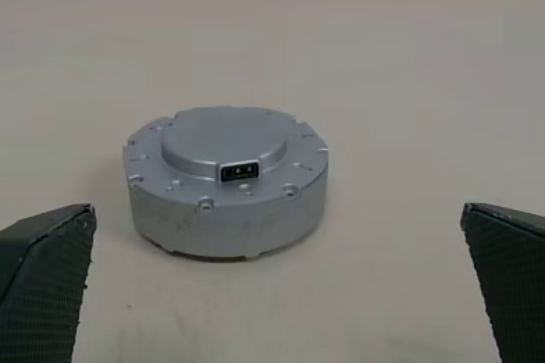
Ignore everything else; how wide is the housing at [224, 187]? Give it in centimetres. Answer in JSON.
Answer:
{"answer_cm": 7.8}
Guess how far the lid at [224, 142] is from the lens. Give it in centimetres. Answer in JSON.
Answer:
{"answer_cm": 22.0}
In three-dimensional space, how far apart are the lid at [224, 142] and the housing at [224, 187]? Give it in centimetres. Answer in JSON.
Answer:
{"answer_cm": 2.2}
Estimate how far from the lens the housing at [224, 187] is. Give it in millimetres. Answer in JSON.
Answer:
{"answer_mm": 207}
